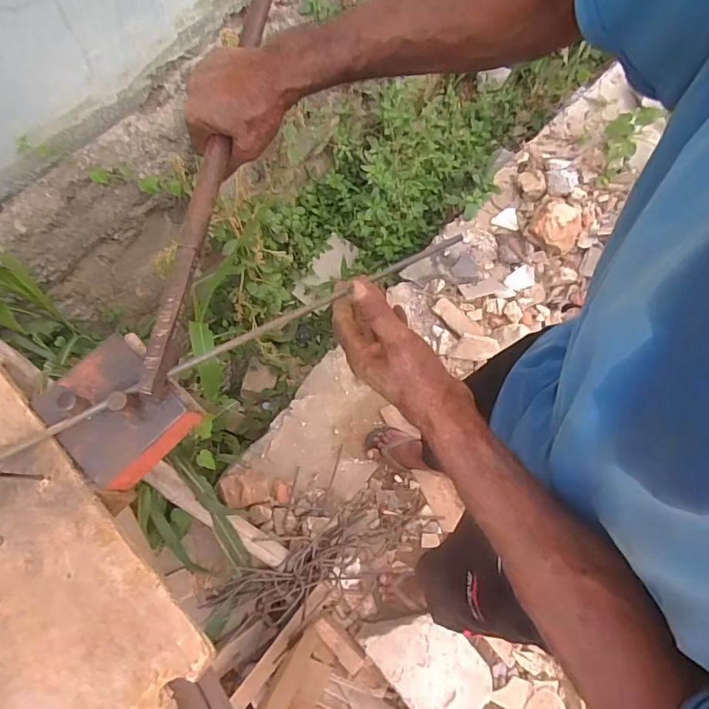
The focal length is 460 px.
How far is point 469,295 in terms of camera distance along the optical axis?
4.880 feet

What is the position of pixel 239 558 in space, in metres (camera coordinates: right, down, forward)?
(-0.280, 0.496, 1.129)

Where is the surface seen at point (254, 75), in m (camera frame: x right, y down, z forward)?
(-0.084, -0.236, 0.391)

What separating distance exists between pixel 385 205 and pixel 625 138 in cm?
82.9

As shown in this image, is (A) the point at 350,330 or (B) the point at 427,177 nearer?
(A) the point at 350,330

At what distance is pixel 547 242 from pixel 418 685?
4.196 ft

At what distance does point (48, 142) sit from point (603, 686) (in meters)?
1.349

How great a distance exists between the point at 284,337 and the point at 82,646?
4.922 feet

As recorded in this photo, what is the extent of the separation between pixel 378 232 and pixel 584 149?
0.802 meters

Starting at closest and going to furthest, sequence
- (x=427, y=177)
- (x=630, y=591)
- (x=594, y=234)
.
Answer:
1. (x=630, y=591)
2. (x=594, y=234)
3. (x=427, y=177)

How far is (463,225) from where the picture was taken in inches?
63.98

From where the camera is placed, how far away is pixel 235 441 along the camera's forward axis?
70.12 inches

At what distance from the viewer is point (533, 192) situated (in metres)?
1.618

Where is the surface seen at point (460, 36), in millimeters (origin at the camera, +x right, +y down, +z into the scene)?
(81, -242, 353)

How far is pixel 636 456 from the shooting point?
23.0 cm

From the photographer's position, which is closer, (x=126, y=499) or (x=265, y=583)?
(x=126, y=499)

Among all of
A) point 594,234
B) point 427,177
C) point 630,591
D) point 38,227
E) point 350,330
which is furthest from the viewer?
point 427,177

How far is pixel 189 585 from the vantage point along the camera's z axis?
1.239m

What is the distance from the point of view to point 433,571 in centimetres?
91.3

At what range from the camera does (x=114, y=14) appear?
101.8cm

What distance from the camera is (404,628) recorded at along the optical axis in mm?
1132

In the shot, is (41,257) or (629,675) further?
(41,257)
